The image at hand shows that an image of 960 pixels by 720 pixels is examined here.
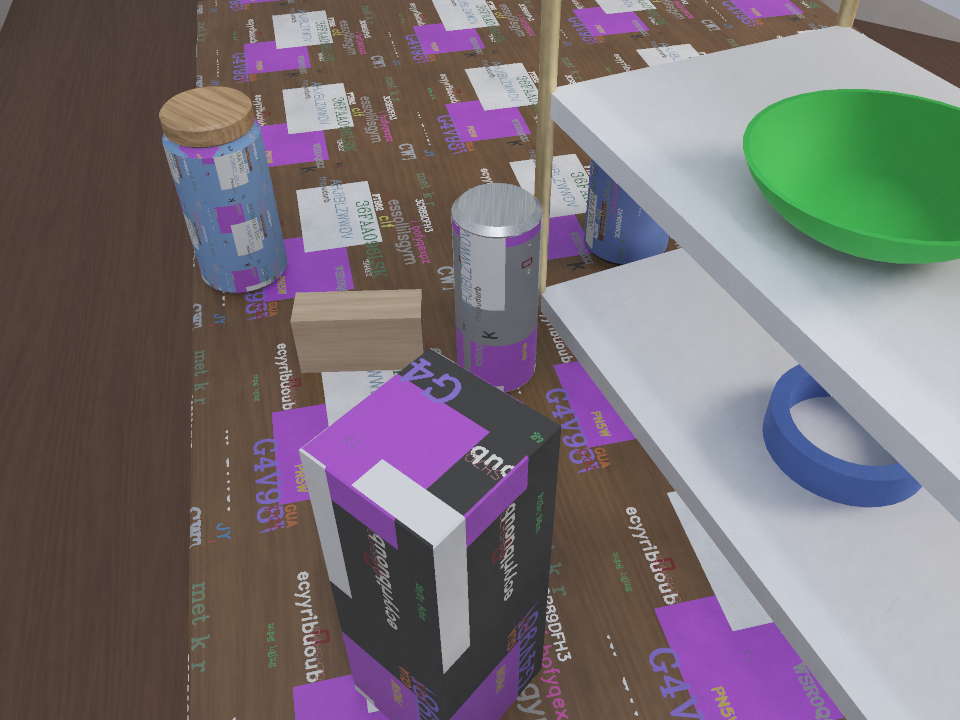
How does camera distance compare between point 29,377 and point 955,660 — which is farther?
point 29,377

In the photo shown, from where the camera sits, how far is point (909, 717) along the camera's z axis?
1.333ft

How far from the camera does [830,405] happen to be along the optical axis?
54.9 centimetres

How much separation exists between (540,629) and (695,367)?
0.235 m

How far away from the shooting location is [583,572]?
48.2cm

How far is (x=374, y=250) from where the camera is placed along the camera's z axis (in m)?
0.697

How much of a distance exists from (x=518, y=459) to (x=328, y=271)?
0.411m

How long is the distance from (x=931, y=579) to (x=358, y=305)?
0.370 metres

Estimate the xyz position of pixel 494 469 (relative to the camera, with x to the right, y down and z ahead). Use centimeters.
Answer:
(0.5, 3.7, 29.9)

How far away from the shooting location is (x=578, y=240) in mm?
703

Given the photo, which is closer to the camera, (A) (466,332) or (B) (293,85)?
(A) (466,332)

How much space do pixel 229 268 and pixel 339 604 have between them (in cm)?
33.5

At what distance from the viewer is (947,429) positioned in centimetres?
32.8

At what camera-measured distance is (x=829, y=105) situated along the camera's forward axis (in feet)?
1.481

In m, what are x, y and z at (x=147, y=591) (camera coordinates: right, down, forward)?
(-0.502, 0.349, 1.317)

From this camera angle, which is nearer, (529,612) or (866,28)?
(529,612)

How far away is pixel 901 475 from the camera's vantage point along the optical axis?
478mm
